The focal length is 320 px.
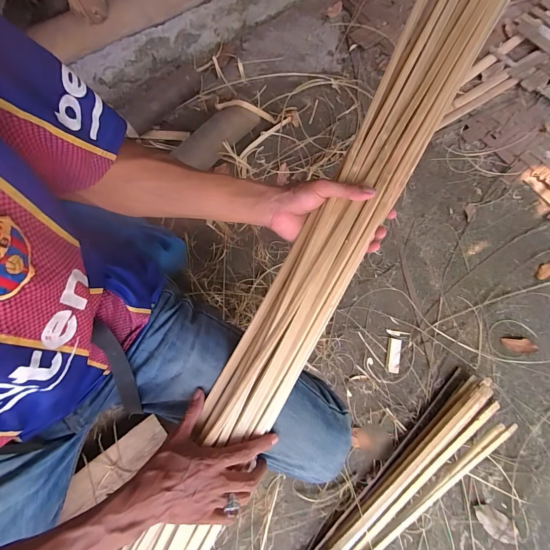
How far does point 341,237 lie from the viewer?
0.41 meters

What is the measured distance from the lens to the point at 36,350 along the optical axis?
25.0 centimetres

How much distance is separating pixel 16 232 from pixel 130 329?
0.24 metres

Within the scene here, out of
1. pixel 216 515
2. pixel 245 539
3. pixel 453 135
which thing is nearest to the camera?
pixel 216 515

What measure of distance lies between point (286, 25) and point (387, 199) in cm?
80.2

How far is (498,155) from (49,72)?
37.32 inches

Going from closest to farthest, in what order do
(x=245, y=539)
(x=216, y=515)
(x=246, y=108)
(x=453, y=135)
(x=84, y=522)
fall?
(x=84, y=522) < (x=216, y=515) < (x=245, y=539) < (x=246, y=108) < (x=453, y=135)

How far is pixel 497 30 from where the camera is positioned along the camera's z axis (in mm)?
888

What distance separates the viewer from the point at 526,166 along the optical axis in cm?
80.9

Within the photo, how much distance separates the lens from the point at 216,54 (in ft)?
2.84

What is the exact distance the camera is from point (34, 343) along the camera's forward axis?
0.25m

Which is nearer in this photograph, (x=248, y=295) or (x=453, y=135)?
(x=248, y=295)

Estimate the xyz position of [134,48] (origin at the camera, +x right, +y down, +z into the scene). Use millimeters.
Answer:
(-335, -540, 770)

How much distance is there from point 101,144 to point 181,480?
0.37 metres

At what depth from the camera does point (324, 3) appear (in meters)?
0.94

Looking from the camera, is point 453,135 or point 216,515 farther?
point 453,135

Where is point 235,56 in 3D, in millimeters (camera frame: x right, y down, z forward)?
(-106, -591, 872)

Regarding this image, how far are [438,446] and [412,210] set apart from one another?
0.53m

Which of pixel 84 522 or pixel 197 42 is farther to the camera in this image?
pixel 197 42

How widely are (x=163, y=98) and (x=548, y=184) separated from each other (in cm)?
97.2

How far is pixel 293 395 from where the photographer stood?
1.431ft

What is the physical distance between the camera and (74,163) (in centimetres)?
29.4

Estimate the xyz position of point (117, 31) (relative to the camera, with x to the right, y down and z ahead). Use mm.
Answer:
(-361, -559, 741)
